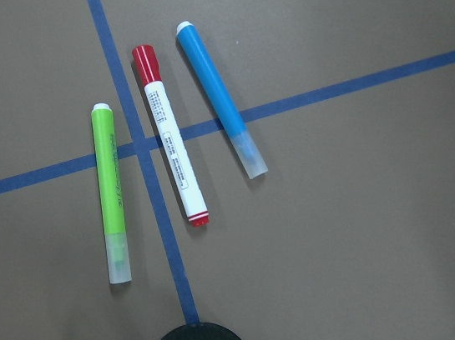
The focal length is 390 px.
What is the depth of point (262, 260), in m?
0.29
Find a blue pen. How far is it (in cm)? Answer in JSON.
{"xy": [189, 37], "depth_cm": 29.8}
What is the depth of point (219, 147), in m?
0.30
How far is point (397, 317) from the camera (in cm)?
29.0
